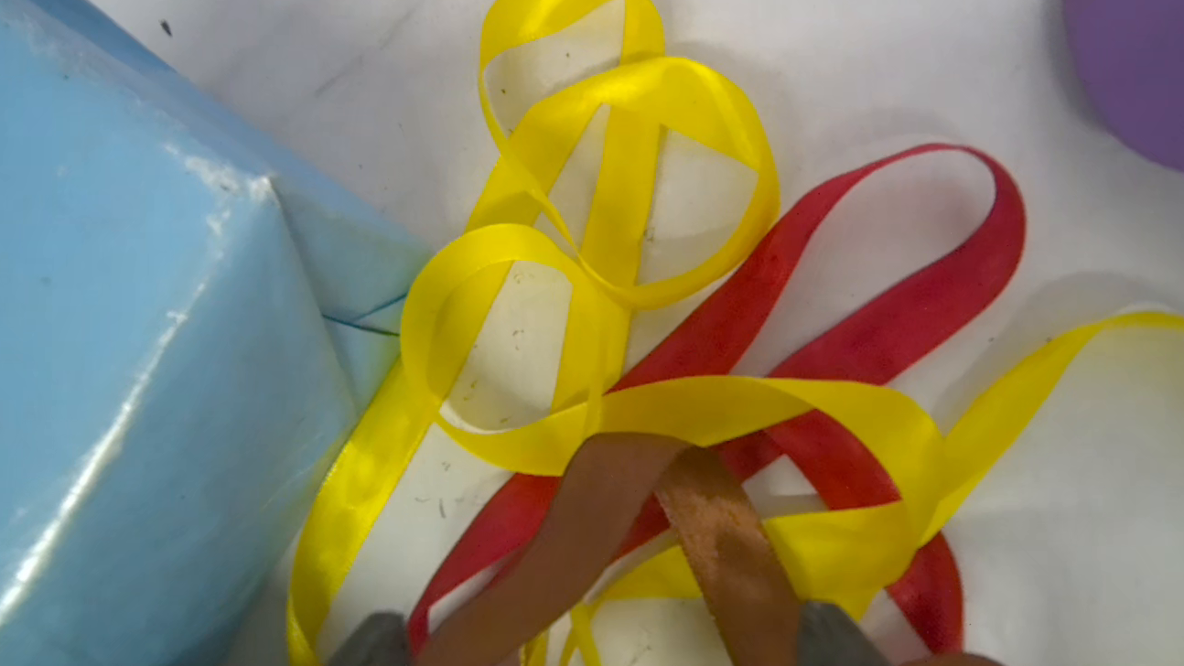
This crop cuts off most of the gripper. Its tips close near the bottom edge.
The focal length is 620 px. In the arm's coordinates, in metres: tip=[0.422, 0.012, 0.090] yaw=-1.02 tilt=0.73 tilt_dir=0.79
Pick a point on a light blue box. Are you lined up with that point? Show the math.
Light blue box: pixel (69, 306)
Where the gripper would land if it went straight down: (657, 566)
Offset right in the image ≈ -0.109 m
Offset up in the image ≈ 0.053 m
Image right, in the arm's axes = (cos(yaw), sin(yaw)) = (cos(-1.02), sin(-1.02)) = (0.523, -0.852)
Image up, in the arm's axes = (-sin(yaw), cos(yaw)) = (0.852, 0.523)
Move = offset right × image right + offset up × image up = -0.109 × (0.523, -0.852) + 0.053 × (0.852, 0.523) = (-0.012, 0.121) m
Target = tip + move = (0.422, 0.012) + (-0.012, 0.121) = (0.410, 0.133) m
Distance to move = √((-0.012)² + 0.121²) = 0.122 m
Lined up (within 0.02 m)? 0.122 ≥ 0.02, so no
